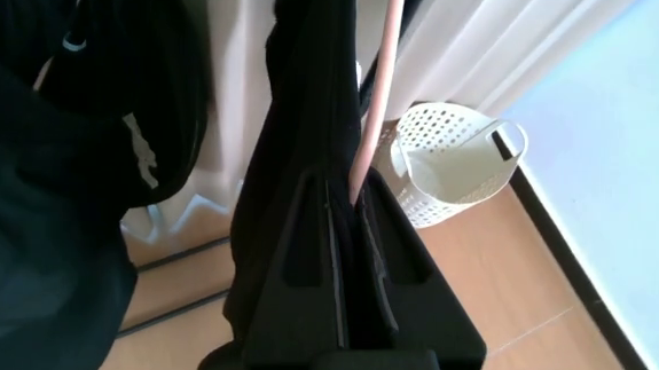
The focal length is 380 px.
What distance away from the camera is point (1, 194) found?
0.716 feet

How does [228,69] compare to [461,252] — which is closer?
[228,69]

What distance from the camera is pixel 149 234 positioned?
1177 mm

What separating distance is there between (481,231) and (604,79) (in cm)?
66.7

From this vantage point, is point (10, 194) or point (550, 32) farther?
point (550, 32)

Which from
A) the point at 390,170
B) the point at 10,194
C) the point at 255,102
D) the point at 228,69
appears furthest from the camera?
the point at 390,170

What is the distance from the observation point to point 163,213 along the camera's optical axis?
3.699 feet

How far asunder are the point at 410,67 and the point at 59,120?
0.77 m

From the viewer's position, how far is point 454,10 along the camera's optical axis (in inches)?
28.59

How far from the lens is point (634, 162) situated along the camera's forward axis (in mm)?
1261

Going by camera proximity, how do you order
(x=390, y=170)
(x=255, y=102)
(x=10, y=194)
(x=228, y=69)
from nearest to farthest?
1. (x=10, y=194)
2. (x=228, y=69)
3. (x=255, y=102)
4. (x=390, y=170)

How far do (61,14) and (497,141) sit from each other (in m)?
1.36

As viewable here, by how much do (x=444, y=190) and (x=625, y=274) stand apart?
2.198 feet

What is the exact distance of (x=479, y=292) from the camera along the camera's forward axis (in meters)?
1.39

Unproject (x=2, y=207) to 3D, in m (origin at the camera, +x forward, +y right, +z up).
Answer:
(0.219, -0.202, -0.014)

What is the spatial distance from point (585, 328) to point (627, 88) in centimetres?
86.8

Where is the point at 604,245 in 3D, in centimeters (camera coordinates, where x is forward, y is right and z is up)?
(139.1, 100.1, -22.2)

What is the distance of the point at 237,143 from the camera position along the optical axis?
2.956 ft

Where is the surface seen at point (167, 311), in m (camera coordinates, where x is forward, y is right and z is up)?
(1.111, -0.496, -0.386)

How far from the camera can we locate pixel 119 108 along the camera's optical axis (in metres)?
0.31

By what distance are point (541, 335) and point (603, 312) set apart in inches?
10.04

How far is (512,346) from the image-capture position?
1331 millimetres

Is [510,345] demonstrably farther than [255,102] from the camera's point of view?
Yes
